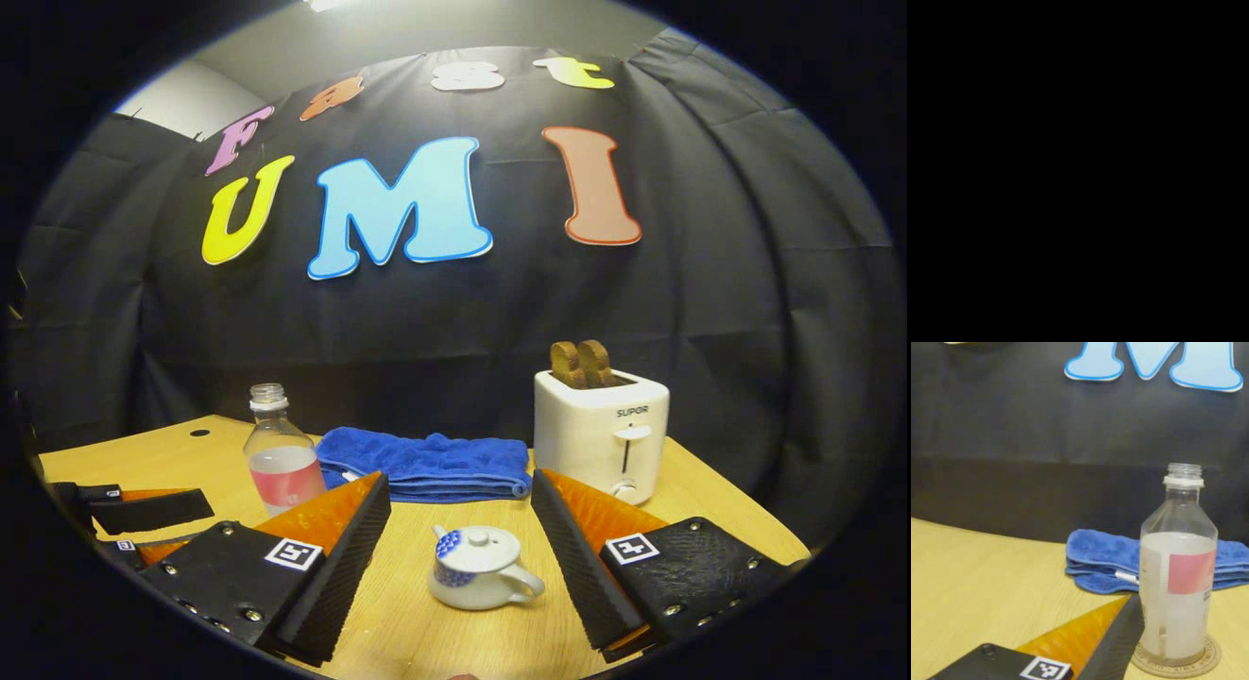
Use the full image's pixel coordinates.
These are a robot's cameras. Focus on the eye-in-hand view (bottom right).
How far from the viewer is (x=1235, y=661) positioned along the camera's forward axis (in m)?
0.22

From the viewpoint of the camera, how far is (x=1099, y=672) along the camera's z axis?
0.09 meters

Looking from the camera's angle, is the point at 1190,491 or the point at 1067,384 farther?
the point at 1067,384

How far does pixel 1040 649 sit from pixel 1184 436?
1.691 feet

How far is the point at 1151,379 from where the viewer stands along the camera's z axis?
1.625ft

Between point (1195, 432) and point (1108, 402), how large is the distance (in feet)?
0.63

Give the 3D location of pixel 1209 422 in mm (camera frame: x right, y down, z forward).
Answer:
(253, -204, 490)

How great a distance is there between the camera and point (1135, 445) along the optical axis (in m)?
0.53

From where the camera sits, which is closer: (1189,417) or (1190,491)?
(1190,491)

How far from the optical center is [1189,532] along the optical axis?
0.600 feet

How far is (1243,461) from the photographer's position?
499 millimetres

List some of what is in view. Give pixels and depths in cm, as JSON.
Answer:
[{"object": "bottle", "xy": [1177, 576], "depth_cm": 18.9}, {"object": "coaster", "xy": [1177, 662], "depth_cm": 21.8}]

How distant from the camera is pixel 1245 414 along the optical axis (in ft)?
1.57

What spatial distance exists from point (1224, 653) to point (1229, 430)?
474mm

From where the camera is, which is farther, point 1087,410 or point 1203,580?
point 1087,410

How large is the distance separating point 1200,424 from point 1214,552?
1.347 feet

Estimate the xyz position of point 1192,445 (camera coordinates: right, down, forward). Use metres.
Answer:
(0.217, -0.149, 0.506)

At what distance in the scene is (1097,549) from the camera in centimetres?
48.3
